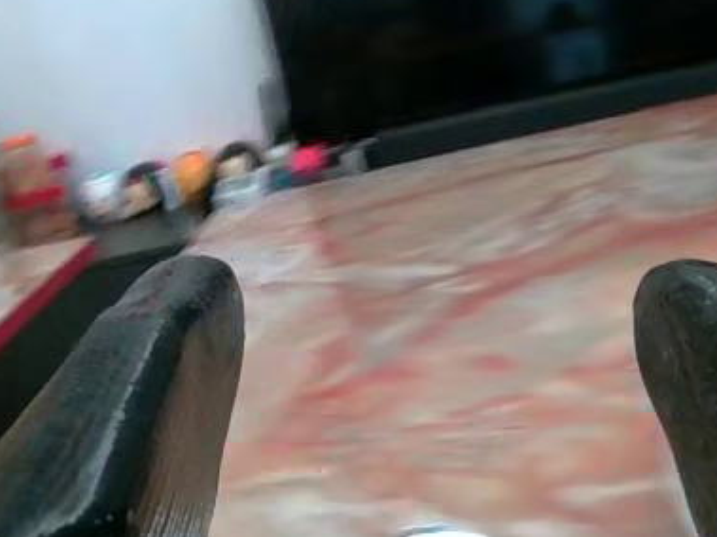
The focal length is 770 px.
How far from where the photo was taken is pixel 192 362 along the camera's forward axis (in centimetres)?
7.3

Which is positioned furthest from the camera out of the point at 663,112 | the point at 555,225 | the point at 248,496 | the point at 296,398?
the point at 663,112

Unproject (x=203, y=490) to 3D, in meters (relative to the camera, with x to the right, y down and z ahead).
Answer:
(-0.017, 0.024, 0.079)

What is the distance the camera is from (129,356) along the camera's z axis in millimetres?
67

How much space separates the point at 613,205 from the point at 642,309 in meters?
0.507

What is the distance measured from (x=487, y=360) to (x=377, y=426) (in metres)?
0.074

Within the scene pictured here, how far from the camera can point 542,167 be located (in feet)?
2.414

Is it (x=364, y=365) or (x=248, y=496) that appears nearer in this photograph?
(x=248, y=496)

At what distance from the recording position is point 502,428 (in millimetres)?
334

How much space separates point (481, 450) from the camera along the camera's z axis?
1.052 feet

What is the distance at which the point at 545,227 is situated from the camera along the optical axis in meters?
0.566

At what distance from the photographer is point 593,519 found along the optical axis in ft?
0.877

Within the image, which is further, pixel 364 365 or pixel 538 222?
pixel 538 222

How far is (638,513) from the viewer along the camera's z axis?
26.6cm

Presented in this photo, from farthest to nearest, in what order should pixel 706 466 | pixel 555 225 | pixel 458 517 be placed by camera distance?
pixel 555 225, pixel 458 517, pixel 706 466

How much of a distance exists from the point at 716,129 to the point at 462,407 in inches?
19.70

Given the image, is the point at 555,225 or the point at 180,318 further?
the point at 555,225

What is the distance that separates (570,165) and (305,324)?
0.347m

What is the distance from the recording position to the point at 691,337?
8.5cm

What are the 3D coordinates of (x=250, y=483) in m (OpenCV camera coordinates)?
(-0.049, 0.097, 0.336)

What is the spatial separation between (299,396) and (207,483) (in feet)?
1.074

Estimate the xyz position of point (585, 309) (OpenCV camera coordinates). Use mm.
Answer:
(126, 23, 428)

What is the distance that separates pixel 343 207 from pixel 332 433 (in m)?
0.431
